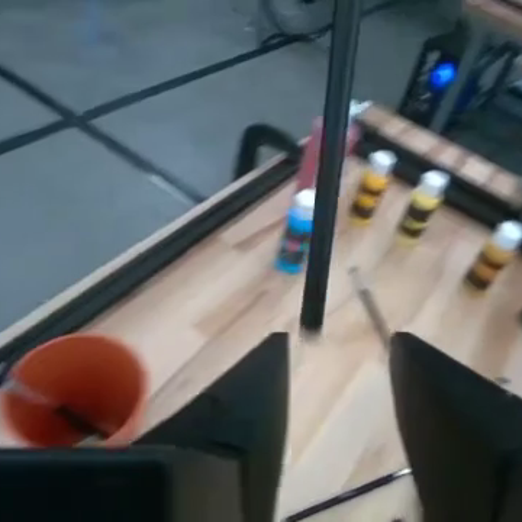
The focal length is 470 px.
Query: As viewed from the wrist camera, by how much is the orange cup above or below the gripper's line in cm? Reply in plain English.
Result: 11.9 cm down in the tool frame.
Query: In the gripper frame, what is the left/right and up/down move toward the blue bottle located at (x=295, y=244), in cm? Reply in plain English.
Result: Aligning the claw with the blue bottle located at (x=295, y=244) in the gripper's frame takes 2.3 cm left and 9.7 cm down.
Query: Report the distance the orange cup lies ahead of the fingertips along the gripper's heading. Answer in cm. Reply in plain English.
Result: That'd be 17.6 cm.
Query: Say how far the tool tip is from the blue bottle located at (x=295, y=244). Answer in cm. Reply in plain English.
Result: About 40.2 cm from the blue bottle located at (x=295, y=244).
